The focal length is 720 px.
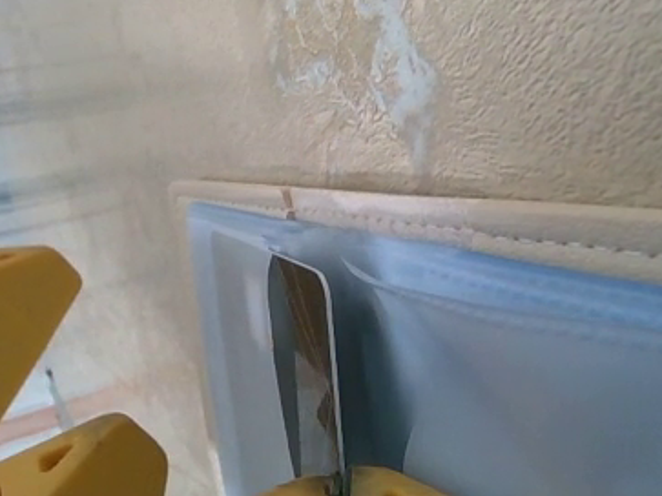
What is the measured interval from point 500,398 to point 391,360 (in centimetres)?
2.1

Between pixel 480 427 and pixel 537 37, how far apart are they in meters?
0.046

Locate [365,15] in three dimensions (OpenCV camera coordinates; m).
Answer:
(0.004, -0.028, 0.087)

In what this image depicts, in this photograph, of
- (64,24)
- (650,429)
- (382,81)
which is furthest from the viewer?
(64,24)

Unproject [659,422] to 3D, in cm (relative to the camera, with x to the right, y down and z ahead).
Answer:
(2.9, 1.5, 6.3)

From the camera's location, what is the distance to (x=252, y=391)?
0.147 metres

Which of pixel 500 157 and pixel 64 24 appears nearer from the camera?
pixel 500 157

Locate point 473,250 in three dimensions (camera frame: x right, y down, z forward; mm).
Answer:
(16, 0, 80)

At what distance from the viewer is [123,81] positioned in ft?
0.635

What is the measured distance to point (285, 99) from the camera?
112 mm

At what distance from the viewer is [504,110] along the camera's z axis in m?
0.071

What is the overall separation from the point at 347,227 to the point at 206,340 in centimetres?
7.6

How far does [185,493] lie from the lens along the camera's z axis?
0.251 m

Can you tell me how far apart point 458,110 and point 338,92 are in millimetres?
25

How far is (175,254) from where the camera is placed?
0.616 ft

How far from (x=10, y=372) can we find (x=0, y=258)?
3.4cm

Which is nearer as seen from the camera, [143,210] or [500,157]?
[500,157]

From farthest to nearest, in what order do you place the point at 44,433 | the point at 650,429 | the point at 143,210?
the point at 44,433
the point at 143,210
the point at 650,429

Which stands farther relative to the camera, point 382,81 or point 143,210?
point 143,210

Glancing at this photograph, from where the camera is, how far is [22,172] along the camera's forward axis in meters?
0.465

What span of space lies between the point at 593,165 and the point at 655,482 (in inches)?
1.15

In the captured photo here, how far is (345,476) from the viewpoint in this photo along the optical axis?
0.088m

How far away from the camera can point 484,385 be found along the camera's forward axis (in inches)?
3.28
